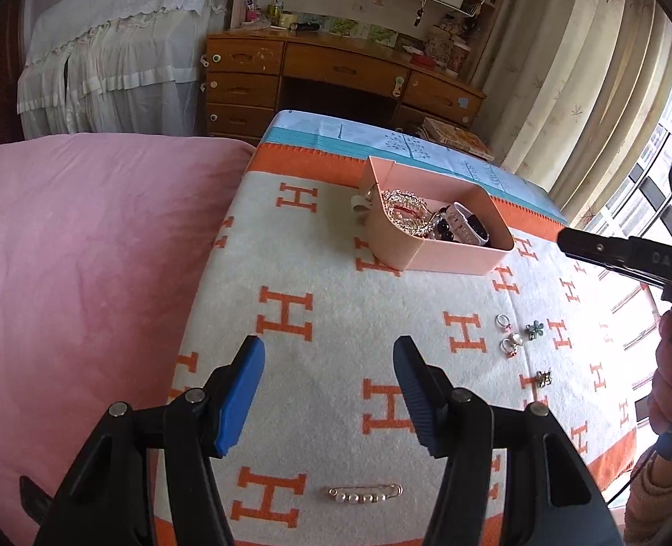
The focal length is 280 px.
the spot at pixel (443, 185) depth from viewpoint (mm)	350
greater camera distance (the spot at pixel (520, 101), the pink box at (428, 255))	spot at pixel (520, 101)
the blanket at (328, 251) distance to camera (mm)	280
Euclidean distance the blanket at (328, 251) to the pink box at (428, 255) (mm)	101
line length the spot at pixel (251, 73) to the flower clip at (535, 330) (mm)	1239
